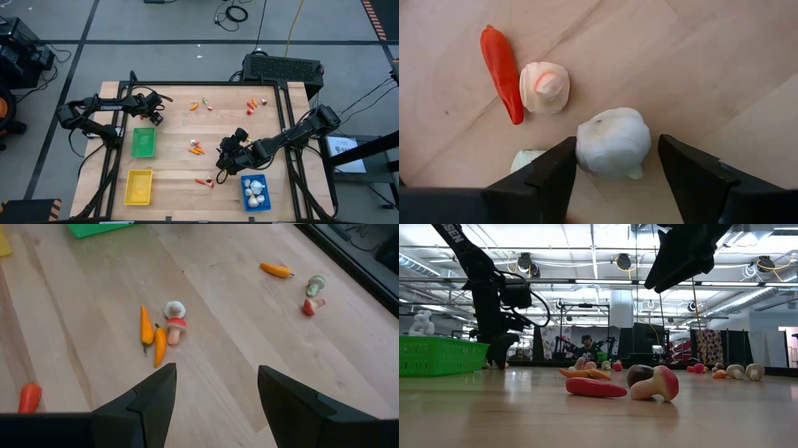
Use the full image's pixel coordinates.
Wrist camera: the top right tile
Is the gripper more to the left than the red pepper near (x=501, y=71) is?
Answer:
No.
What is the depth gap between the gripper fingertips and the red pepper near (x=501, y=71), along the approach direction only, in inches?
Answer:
0.7 in.
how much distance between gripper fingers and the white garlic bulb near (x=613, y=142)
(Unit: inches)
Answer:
0.9 in.
